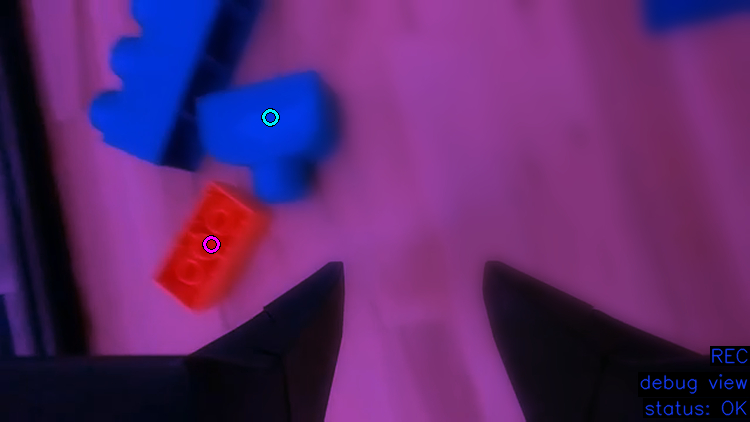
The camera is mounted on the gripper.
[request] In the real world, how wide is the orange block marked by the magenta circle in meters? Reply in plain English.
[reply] I'd say 0.038 meters.
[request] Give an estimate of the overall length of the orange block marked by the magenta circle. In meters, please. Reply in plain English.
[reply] I'd say 0.068 meters.
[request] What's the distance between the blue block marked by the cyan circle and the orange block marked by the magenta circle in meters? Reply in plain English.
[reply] Somewhere around 0.074 meters.
